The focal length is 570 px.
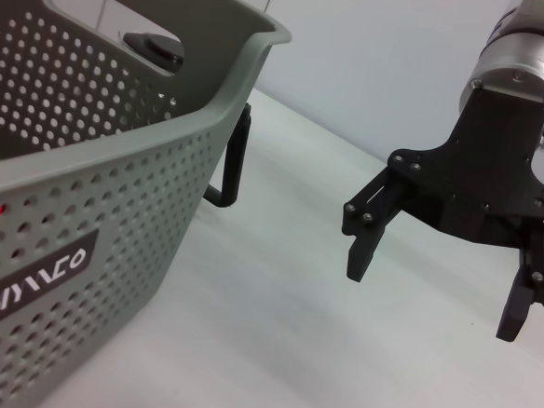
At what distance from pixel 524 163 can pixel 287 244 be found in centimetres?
22.8

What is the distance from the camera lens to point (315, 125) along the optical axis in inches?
34.91

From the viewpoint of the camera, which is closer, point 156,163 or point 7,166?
point 7,166

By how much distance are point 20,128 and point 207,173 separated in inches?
6.87

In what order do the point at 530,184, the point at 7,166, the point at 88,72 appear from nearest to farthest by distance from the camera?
1. the point at 7,166
2. the point at 530,184
3. the point at 88,72

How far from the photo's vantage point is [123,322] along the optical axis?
326mm

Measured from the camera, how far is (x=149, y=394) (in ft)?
1.02

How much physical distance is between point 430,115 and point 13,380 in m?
0.73

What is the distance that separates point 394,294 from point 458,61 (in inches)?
16.74

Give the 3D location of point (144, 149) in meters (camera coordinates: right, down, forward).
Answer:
(-0.045, -0.019, 0.203)

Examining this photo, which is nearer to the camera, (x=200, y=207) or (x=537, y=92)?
(x=537, y=92)

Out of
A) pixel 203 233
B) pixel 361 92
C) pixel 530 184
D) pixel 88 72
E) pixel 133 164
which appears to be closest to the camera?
pixel 133 164

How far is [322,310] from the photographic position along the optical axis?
1.490 feet

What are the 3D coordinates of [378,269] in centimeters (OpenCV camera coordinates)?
(10.5, 6.5, 56.0)

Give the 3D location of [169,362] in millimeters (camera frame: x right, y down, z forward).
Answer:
(-61, 95, 336)

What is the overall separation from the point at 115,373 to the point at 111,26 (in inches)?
15.83

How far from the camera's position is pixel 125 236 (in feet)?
0.82

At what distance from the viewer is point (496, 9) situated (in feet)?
2.54

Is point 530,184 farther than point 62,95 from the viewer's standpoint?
No

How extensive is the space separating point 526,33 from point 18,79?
1.197 feet

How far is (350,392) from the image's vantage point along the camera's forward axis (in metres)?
0.39

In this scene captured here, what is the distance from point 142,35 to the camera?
1.503 feet

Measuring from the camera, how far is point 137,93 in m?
0.38
